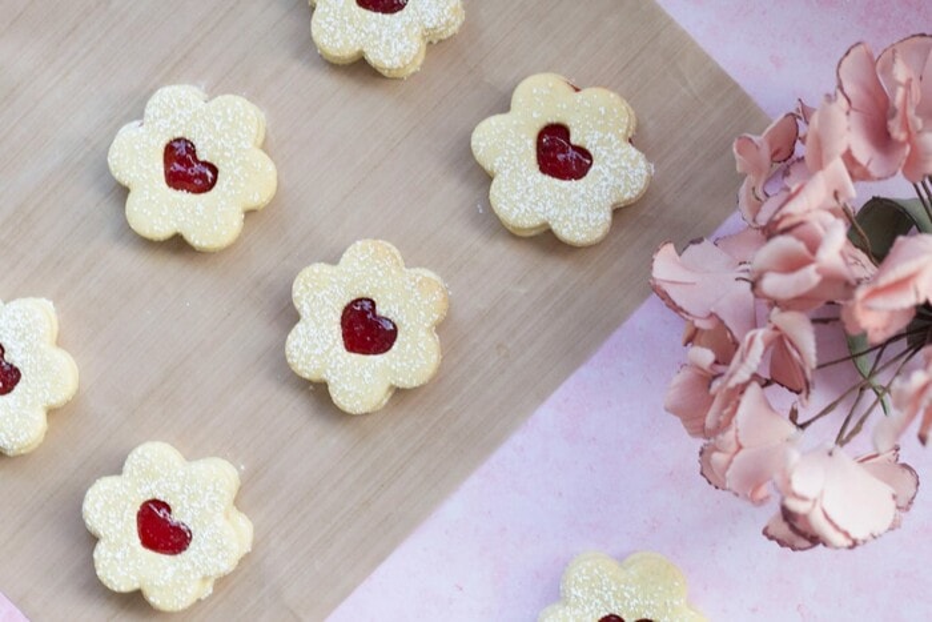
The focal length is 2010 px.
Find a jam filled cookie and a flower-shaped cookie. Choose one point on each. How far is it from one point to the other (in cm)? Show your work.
Jam filled cookie: pixel (366, 325), depth ≈ 69.7 cm
Flower-shaped cookie: pixel (561, 160), depth ≈ 70.0 cm
Gap in the image plane ≈ 8.9 cm
Depth gap = 70.0 - 69.7 = 0.3 cm
Total distance = √(gap in the image plane² + depth gap²) = √(8.9² + 0.3²) = 8.9 cm
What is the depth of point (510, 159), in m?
0.695
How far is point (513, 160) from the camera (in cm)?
69.5
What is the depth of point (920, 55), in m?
0.611
